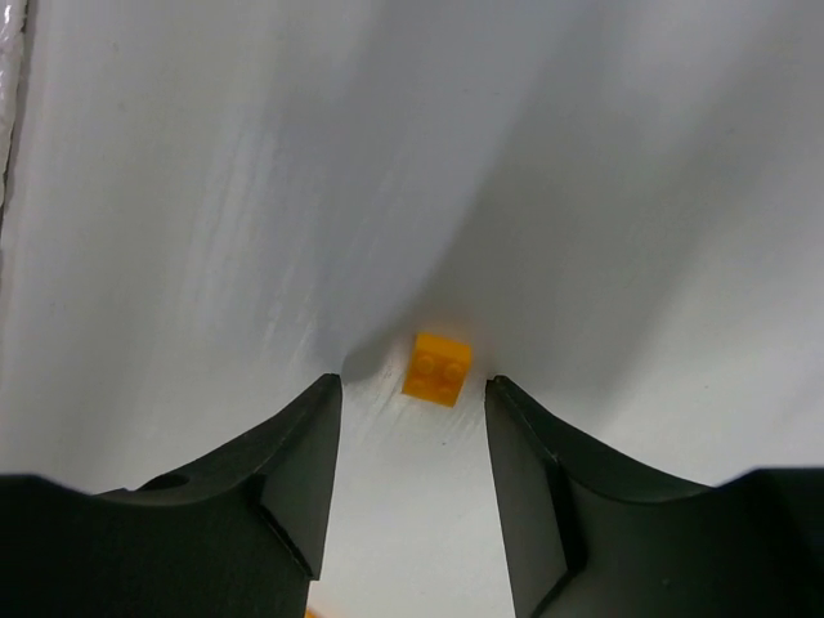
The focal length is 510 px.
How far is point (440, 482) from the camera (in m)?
0.164
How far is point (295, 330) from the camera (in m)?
0.147
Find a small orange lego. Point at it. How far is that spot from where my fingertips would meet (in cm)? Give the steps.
Where the fingertips would meet: at (411, 389), depth ≈ 14.9 cm
Small orange lego: at (439, 366), depth ≈ 13.9 cm
Ahead = object depth - fingertip depth = 13.9 - 14.9 = -1.0 cm
Right of the fingertips ≈ 0.8 cm
Down from the fingertips ≈ -0.8 cm
Total distance = √(ahead² + right² + down²) = √((-1.0)² + 0.8² + (-0.8)²) = 1.5 cm
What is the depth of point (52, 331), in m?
0.155
